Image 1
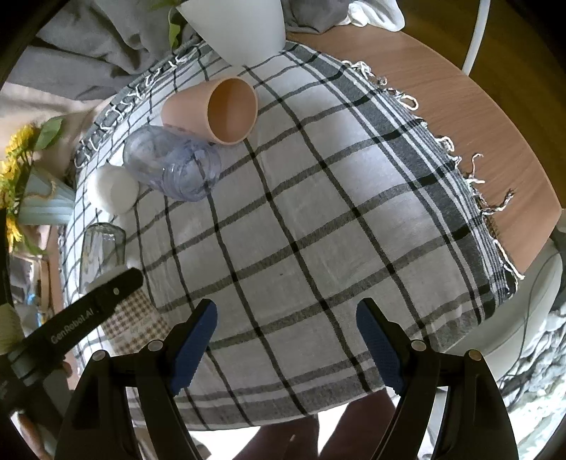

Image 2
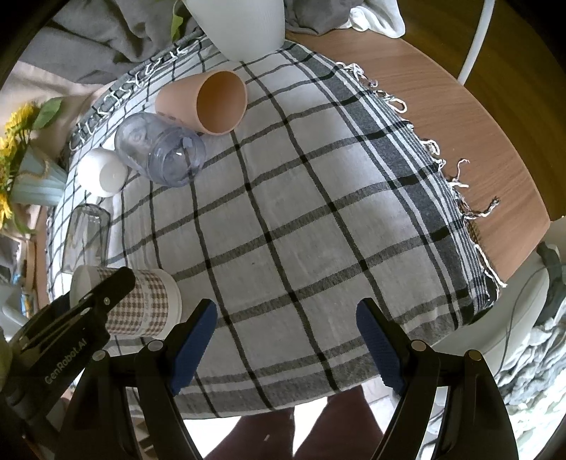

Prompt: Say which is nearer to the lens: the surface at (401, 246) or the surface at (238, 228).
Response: The surface at (401, 246)

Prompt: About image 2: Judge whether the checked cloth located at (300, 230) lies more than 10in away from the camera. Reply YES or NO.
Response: NO

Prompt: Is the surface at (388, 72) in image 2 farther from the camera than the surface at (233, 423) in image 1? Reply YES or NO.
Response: YES

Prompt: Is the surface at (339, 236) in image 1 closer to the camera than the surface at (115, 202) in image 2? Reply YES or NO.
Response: YES

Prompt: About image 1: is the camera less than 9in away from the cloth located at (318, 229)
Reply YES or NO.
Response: YES

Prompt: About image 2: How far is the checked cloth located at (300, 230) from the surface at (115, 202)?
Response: 10.3in

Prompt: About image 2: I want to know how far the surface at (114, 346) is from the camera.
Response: 7.5in

